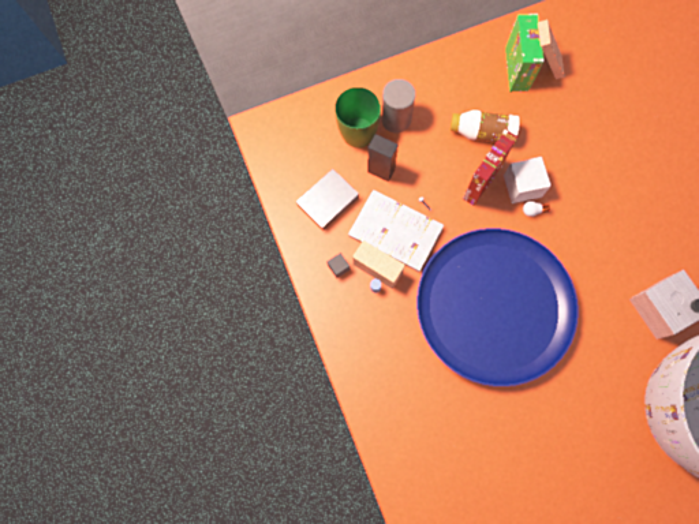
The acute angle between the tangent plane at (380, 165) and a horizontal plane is 90°.
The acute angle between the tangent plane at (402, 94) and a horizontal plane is 0°.
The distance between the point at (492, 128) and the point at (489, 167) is 12 centimeters.
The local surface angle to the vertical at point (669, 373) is 4°.
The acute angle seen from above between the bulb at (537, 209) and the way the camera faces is 89°.
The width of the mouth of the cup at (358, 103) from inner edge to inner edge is 7 centimeters.
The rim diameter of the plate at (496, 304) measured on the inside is 24 centimeters.
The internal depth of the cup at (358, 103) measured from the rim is 9 centimeters.
